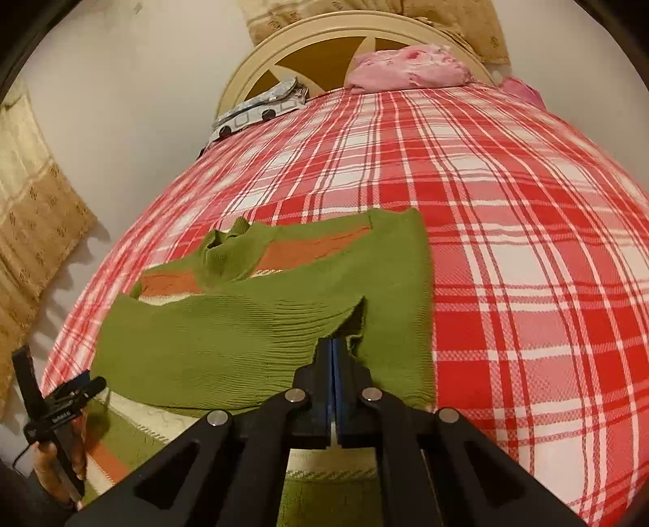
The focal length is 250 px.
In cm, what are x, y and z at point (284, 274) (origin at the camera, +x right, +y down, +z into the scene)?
(-3.8, -0.5, 22.1)

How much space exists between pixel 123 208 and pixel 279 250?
1846mm

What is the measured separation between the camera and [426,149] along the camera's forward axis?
0.337 meters

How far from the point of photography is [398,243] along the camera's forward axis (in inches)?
7.85

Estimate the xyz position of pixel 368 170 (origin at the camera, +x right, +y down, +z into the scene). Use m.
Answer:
(0.059, -0.161, 0.338)

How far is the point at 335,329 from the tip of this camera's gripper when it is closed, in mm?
35

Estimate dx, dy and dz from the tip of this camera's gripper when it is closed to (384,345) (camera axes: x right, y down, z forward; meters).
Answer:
(0.035, 0.006, 0.026)

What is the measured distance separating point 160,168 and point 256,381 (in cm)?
220.6

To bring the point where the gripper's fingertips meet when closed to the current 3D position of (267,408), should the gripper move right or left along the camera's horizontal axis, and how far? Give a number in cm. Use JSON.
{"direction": "left", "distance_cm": 2.0}

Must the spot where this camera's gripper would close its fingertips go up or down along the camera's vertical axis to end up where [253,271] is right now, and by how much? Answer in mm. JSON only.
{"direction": "up", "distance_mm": 45}

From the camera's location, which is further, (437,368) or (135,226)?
(135,226)

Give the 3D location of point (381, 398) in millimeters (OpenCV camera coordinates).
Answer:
(18, 40, 75)

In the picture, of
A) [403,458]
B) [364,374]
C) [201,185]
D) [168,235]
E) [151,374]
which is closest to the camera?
[403,458]

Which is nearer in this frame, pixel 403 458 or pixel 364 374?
pixel 403 458

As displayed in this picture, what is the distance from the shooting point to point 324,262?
220 mm

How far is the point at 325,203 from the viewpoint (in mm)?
302

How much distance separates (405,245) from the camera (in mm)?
195

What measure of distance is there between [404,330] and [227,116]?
1.534 meters

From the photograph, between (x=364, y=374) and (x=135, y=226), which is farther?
(x=135, y=226)

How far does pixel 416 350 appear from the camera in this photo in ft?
0.487

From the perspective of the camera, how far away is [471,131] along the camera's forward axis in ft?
1.166

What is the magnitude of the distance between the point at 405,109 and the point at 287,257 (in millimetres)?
587

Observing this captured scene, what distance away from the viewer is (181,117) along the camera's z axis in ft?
4.695

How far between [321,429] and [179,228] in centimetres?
49.5

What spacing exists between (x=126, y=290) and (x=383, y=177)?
1.602 feet

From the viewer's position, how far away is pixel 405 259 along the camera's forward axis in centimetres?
18.8

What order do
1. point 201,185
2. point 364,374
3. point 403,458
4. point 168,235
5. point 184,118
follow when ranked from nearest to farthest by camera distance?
point 403,458
point 364,374
point 168,235
point 201,185
point 184,118
